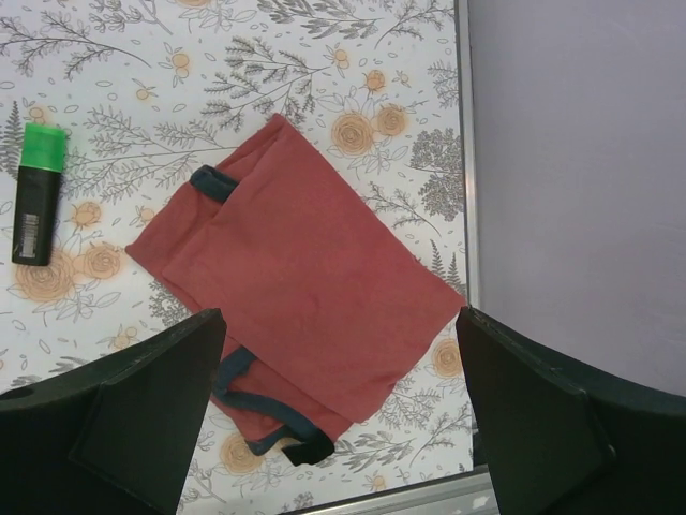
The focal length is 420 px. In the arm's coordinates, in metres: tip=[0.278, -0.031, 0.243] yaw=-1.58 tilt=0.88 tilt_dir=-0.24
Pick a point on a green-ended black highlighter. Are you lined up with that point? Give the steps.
Green-ended black highlighter: at (41, 165)
Where the gripper would land if it went straight down: (277, 281)
Offset right in the image ≈ -0.174 m
Offset up in the image ≈ 0.087 m
Image right, in the arm's axes = (cos(yaw), sin(yaw)) = (cos(-1.58), sin(-1.58)) = (-0.009, -1.000)
Image up, in the arm's axes = (-sin(yaw), cos(yaw)) = (1.000, -0.009)
Move = offset right · image right + offset up · image up = -0.174 · (-0.009, -1.000) + 0.087 · (1.000, -0.009) = (0.089, 0.173) m
New position = tip + move = (0.278, -0.031) + (0.089, 0.173) = (0.367, 0.142) m
Length of the move = √(0.089² + 0.173²) = 0.195 m
Lined up (within 0.02 m)? 0.195 ≥ 0.02, so no
